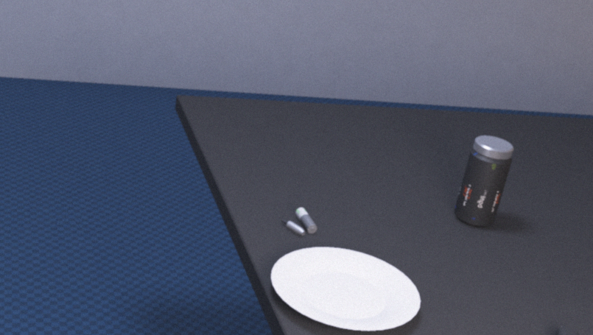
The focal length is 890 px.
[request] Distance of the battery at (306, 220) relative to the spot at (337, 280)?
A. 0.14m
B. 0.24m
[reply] A
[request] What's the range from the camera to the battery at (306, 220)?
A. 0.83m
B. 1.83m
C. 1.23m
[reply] C
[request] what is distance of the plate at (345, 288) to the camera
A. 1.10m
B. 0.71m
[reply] A
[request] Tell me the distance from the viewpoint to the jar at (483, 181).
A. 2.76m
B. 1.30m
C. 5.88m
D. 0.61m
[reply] B
